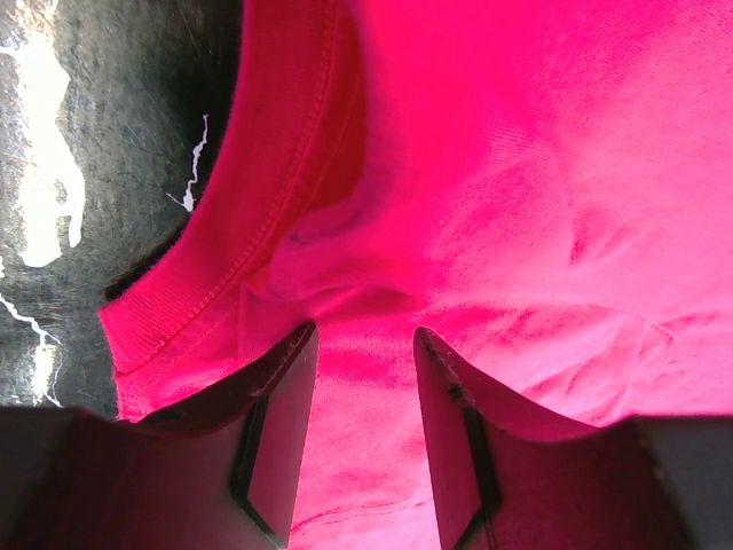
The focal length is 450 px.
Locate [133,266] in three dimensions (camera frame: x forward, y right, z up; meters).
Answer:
(0.119, -0.063, 0.003)

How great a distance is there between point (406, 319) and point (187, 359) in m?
0.073

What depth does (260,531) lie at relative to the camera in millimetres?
86

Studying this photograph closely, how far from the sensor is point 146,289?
0.404 feet

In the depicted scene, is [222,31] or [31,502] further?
[222,31]

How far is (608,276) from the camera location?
187 mm

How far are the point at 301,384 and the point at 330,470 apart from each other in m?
0.088

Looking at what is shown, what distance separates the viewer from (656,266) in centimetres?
19.6

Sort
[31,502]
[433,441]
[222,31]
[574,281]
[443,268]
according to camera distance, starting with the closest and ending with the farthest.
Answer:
[31,502], [222,31], [433,441], [443,268], [574,281]

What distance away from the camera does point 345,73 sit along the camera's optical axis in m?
0.108

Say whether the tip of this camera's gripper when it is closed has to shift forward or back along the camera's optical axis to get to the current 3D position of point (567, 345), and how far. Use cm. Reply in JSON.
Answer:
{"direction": "forward", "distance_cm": 5.3}

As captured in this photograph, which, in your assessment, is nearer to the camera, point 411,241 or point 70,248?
point 70,248

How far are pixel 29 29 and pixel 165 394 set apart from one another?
0.338 ft

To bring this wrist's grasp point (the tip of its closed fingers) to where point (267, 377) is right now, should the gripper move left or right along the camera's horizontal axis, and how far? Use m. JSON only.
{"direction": "left", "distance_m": 0.020}

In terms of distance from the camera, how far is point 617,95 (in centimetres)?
13.6

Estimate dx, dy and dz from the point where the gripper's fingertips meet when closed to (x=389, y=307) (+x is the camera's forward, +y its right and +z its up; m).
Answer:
(0.004, 0.009, 0.010)

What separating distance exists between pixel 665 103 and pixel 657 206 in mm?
45

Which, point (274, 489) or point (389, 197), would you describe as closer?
point (274, 489)

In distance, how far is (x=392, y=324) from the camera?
0.158m

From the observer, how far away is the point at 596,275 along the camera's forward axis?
0.601 ft

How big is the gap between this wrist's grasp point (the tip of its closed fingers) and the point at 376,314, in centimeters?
0.9

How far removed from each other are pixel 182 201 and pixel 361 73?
0.180ft

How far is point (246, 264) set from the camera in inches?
4.98

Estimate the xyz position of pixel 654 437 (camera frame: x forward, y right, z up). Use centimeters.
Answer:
(3.5, 2.2, -1.2)

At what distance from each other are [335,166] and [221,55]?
0.124 ft

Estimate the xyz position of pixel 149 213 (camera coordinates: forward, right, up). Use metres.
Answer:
(0.112, -0.055, 0.017)

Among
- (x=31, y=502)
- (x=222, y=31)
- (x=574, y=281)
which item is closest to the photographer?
(x=31, y=502)
